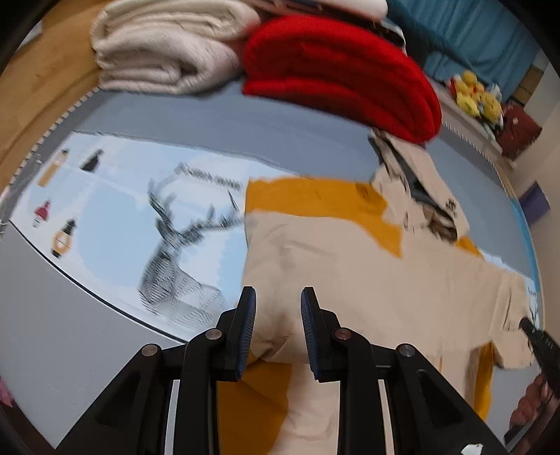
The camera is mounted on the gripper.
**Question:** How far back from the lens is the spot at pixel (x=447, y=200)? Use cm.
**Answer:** 34.9

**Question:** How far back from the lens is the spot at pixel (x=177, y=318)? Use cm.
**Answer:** 22.8

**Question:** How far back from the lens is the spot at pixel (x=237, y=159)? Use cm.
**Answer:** 36.2

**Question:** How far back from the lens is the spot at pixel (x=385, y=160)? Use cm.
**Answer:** 42.0

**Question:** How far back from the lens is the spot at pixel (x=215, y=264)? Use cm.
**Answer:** 27.0

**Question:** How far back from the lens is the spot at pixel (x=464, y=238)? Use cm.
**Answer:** 37.0

